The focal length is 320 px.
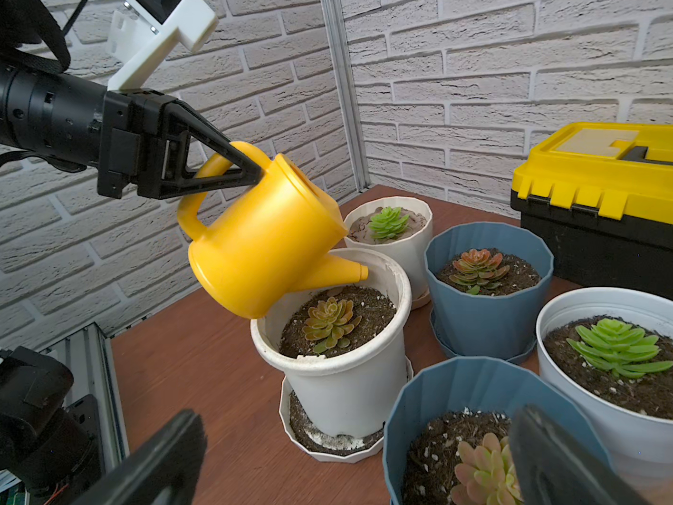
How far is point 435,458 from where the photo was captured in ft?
0.819

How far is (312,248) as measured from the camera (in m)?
0.294

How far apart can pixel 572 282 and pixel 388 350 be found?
34.4 centimetres

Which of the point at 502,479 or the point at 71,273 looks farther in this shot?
the point at 71,273

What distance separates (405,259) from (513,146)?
359mm

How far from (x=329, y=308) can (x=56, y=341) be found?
0.625 meters

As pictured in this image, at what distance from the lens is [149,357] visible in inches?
22.29

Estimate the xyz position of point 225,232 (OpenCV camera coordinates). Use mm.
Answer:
(-98, -17, 293)

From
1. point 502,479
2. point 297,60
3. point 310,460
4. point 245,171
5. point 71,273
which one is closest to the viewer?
point 502,479

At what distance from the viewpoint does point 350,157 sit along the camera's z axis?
0.981 metres

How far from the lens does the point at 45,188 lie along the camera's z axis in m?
0.590

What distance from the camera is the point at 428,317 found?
0.468 metres

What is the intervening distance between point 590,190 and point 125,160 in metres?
0.475

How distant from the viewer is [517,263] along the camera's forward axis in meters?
0.380

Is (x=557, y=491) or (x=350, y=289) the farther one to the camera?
(x=350, y=289)

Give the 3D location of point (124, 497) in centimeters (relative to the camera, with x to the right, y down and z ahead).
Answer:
(-4.0, 4.4, 6.5)

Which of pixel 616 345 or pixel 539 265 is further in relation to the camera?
pixel 539 265

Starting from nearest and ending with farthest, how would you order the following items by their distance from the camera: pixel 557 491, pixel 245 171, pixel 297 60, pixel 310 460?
pixel 557 491
pixel 245 171
pixel 310 460
pixel 297 60

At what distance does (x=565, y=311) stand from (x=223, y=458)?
400 millimetres

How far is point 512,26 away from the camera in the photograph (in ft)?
1.674

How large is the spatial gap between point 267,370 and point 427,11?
68.4 centimetres

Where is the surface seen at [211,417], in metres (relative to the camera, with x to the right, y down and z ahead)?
(-0.162, 0.201, 0.436)

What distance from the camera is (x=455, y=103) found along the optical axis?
0.657 meters
